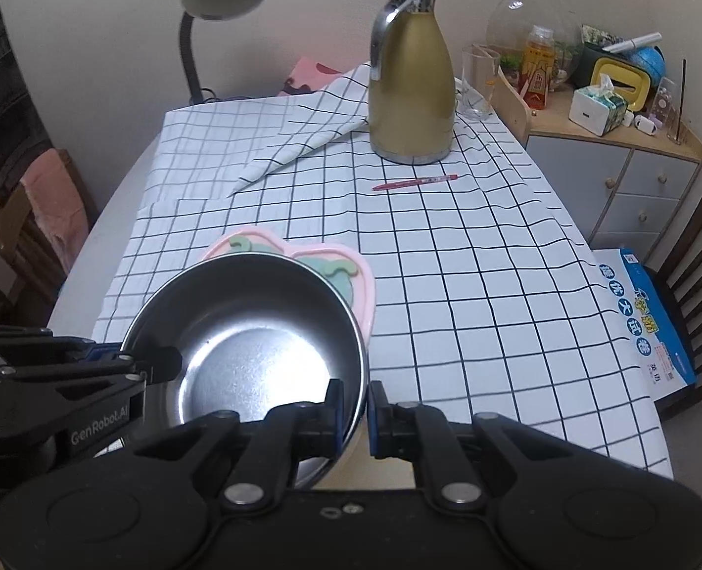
Check whether the surface at (x=121, y=26) lies at a greater depth than the surface at (x=603, y=424). Reply YES or NO.
YES
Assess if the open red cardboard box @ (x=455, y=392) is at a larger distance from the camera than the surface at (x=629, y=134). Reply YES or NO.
not in the image
Is the surface at (x=413, y=97) in excess of 1 m from the lens? Reply YES or NO.
NO
Locate a stainless steel bowl with one point.
(x=259, y=349)
